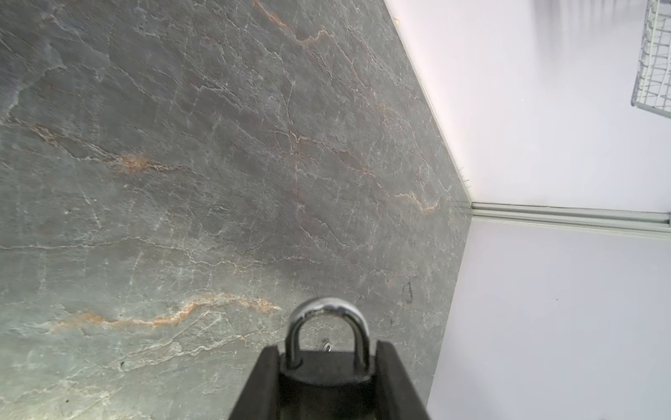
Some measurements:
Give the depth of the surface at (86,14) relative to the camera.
The surface at (86,14) sits about 16.4 centimetres away.
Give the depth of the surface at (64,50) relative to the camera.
The surface at (64,50) sits about 15.8 centimetres away.
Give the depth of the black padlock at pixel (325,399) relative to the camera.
The black padlock at pixel (325,399) sits about 8.2 centimetres away.
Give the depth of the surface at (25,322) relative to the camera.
The surface at (25,322) sits about 15.5 centimetres away.
